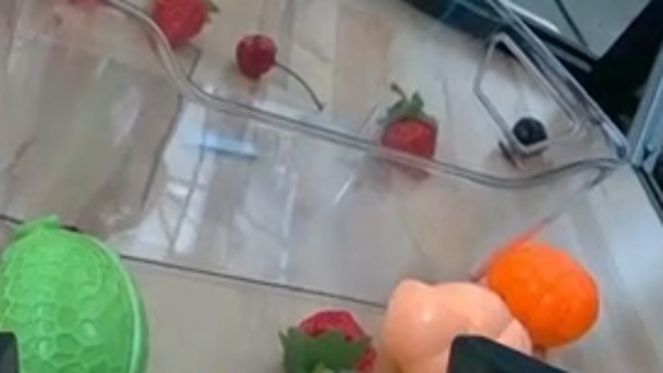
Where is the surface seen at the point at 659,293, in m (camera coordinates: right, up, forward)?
(0.157, -0.054, 0.424)

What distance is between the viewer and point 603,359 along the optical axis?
353 mm

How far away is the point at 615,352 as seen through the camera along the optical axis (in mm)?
358

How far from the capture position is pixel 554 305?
320mm

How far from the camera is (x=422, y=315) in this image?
0.945 feet

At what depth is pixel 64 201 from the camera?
10.12 inches

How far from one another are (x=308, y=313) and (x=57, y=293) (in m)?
0.106

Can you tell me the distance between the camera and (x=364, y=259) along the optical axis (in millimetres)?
308

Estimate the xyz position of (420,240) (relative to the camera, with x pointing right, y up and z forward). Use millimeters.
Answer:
(32, -21, 314)

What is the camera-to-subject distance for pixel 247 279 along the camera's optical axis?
0.903ft

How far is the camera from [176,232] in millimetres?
273

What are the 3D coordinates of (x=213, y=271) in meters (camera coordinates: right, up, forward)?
(-0.041, -0.029, 0.269)

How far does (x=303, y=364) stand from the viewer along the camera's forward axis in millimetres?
258
